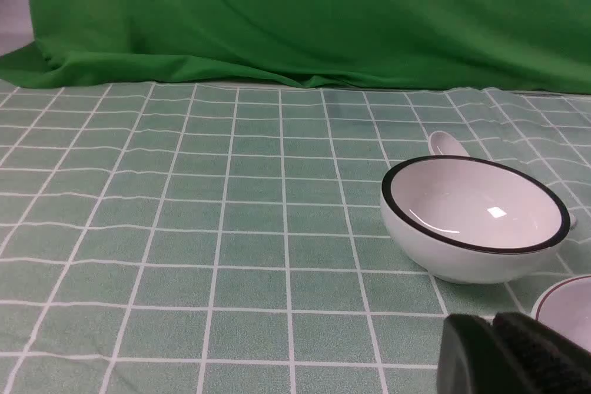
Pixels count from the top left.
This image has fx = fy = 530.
Question: Is the black-rimmed white bowl at [477, 221]'s width under 7 in?
1) No
2) Yes
Answer: 2) Yes

Question: Where along the depth axis is the black-rimmed white bowl at [477, 221], counting from the camera?
1) 10 in
2) 14 in
3) 20 in
Answer: 2) 14 in

